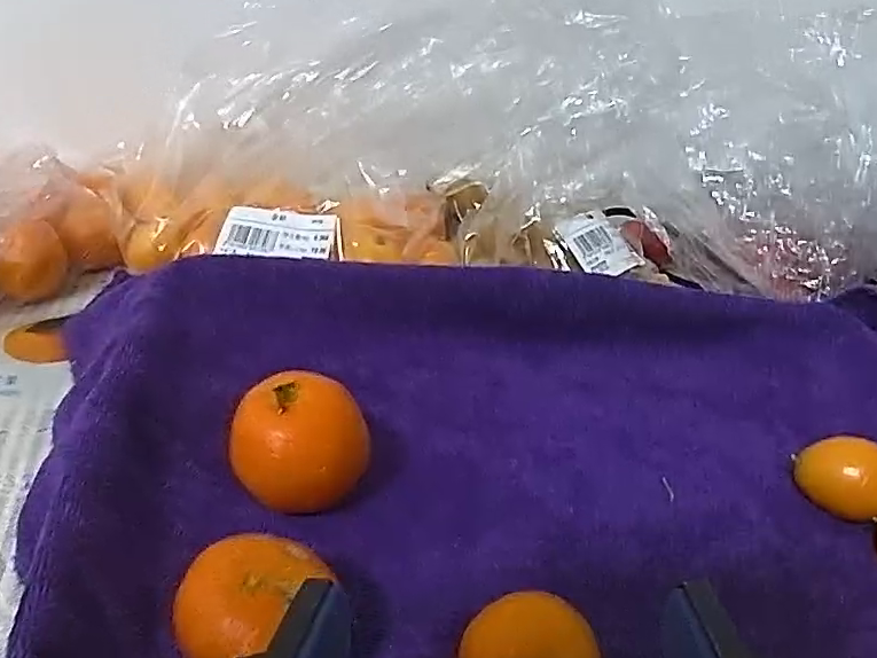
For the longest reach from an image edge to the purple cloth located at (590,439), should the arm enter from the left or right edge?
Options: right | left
left
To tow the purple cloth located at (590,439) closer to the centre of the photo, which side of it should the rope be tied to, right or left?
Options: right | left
left
